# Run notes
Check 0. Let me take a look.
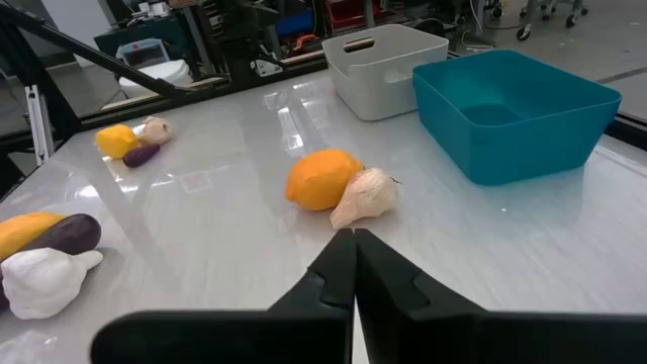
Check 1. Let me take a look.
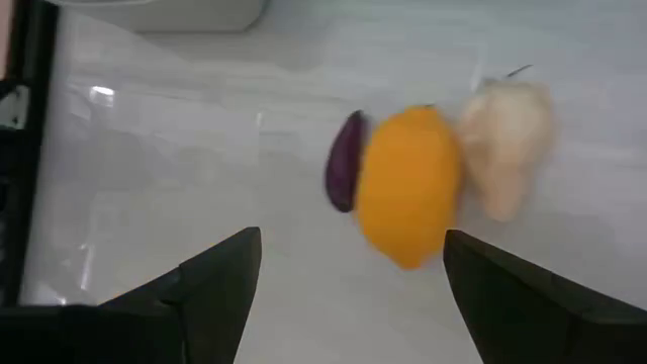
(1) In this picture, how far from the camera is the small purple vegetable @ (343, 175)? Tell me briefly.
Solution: 193 millimetres.
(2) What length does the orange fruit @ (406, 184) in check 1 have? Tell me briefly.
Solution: It's 77 millimetres long.
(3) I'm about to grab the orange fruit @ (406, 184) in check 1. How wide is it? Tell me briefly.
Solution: roughly 46 millimetres
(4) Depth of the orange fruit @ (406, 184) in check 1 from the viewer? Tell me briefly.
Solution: I'd say 148 millimetres.
